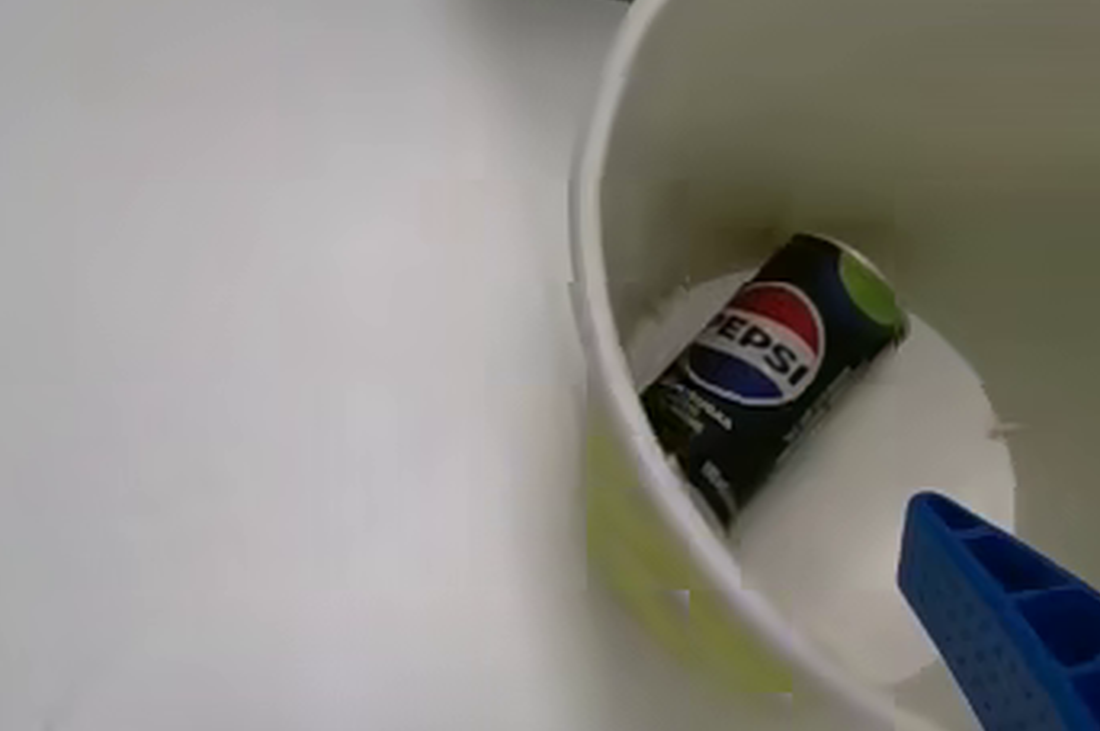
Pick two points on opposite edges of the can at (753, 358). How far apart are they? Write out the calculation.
Actual size ≈ 4.9 cm
Opposite edges: (710, 317), (817, 418)
Apparent size = √((817 - 710)² + (418 - 317)²) = 147 px
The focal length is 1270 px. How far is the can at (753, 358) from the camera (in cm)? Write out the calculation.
Distance = focal length · actual size / apparent size = 1270 · 4.9 / 147 = 42.3 cm
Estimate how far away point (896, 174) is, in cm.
41.8
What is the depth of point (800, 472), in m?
0.45
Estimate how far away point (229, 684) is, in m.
0.42
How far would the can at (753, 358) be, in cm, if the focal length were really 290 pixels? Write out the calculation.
Distance = focal length · actual size / apparent size = 290 · 4.9 / 147 = 9.7 cm
